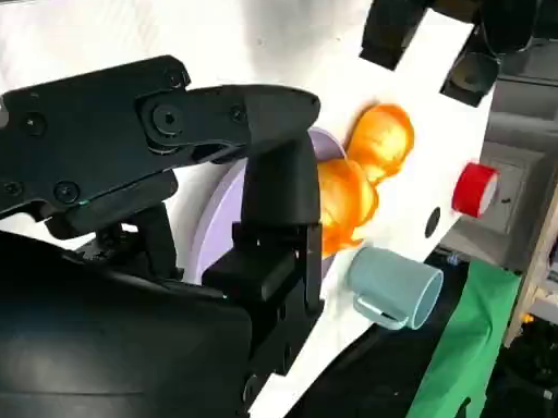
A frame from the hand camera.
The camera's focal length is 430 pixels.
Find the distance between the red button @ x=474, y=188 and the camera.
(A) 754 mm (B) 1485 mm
A
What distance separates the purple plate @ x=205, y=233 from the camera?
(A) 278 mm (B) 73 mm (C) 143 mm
A
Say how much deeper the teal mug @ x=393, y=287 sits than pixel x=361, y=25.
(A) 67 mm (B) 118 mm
B
